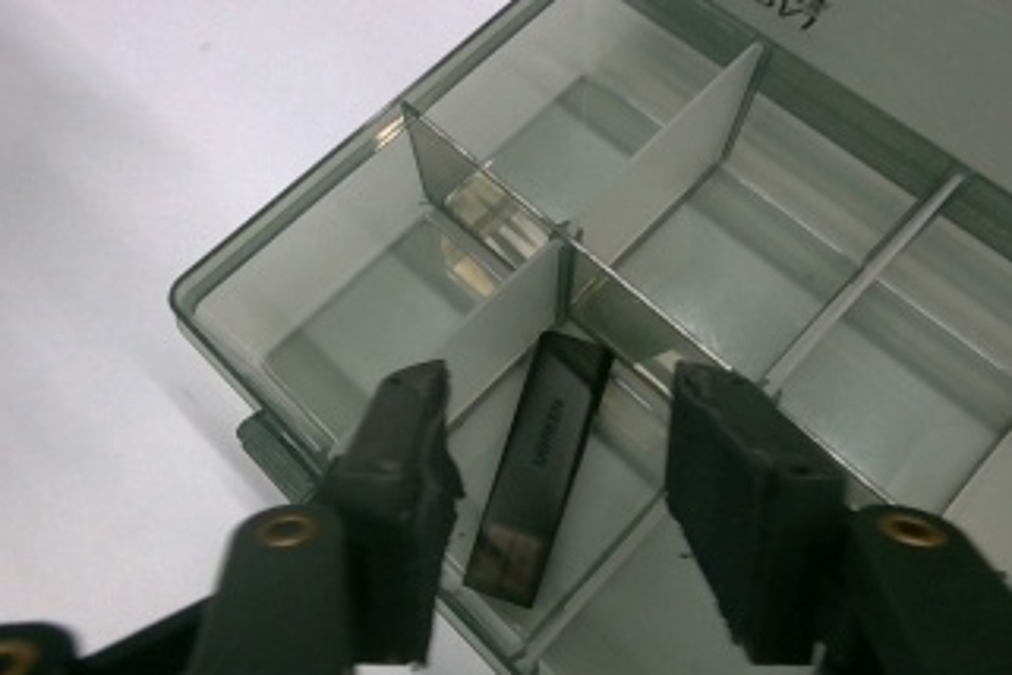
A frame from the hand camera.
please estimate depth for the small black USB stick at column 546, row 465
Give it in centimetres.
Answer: Somewhere near 15.0 centimetres.
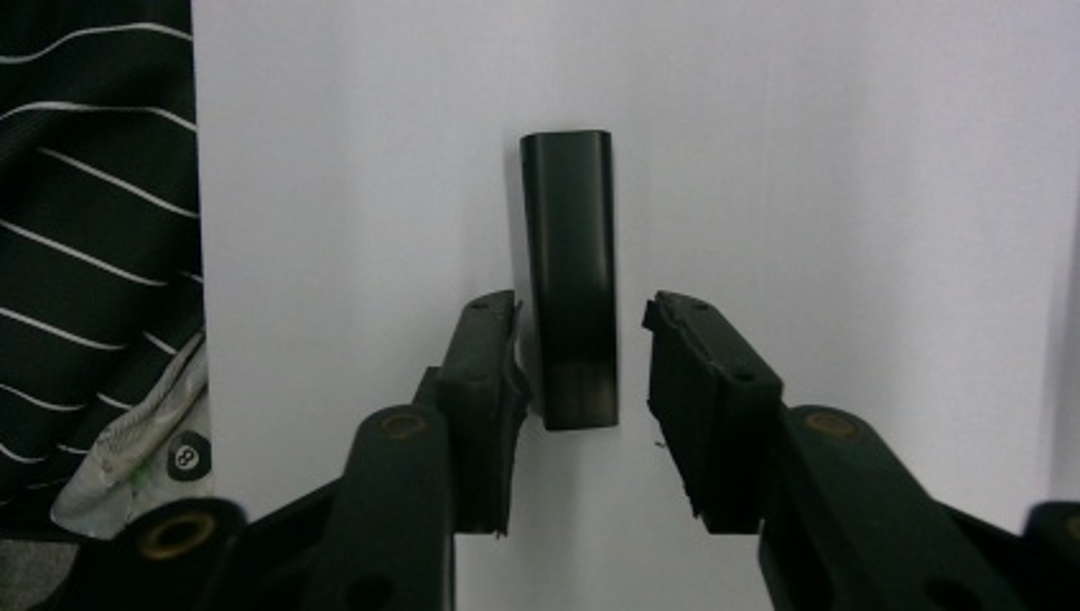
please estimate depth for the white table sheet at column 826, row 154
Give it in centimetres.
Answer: Somewhere near 12.2 centimetres.
